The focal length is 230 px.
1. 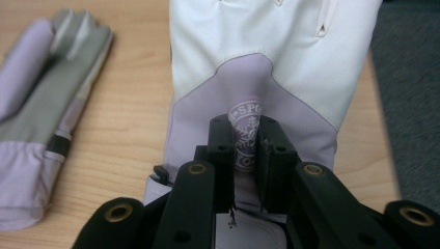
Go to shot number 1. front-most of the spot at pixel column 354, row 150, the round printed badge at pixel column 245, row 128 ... the round printed badge at pixel column 245, row 128
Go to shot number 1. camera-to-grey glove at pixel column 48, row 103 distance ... 0.207 m
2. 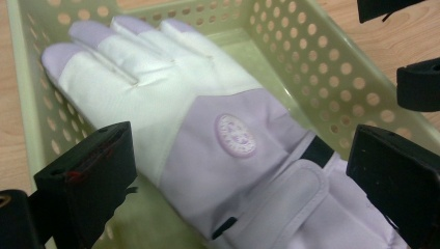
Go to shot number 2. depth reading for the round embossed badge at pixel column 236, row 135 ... 0.134 m
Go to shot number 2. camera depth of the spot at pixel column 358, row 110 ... 0.175 m
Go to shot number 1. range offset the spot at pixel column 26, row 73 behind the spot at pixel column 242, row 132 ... 0.115 m
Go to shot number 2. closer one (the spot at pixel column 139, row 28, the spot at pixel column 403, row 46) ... the spot at pixel column 139, row 28
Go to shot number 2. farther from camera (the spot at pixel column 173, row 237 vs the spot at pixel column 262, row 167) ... the spot at pixel column 173, row 237
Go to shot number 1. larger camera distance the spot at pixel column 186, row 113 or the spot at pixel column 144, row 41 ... the spot at pixel column 144, row 41
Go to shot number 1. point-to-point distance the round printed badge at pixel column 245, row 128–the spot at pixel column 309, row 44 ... 0.063 m
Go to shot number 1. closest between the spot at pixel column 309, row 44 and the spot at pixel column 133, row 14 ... the spot at pixel column 309, row 44
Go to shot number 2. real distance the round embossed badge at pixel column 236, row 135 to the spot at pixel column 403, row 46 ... 0.313 m
